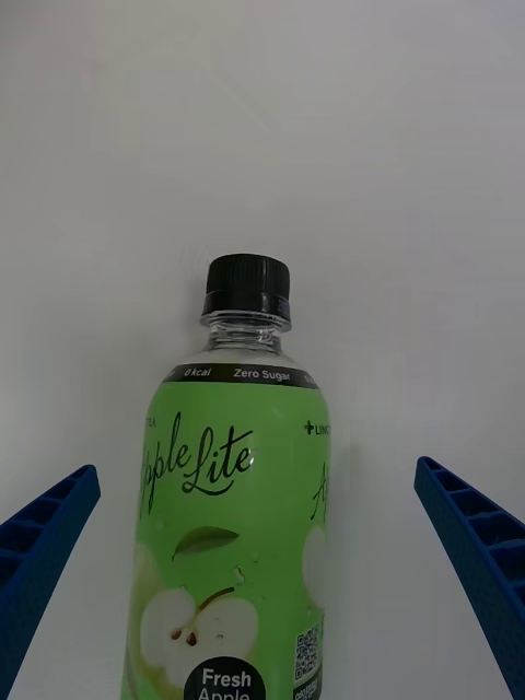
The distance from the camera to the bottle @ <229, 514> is 12 cm.
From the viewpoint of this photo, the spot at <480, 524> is 11 cm away.
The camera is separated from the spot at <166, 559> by 12 cm.
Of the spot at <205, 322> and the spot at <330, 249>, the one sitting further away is the spot at <330, 249>.
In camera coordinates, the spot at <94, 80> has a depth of 20 cm.
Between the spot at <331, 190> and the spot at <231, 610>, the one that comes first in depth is the spot at <231, 610>.
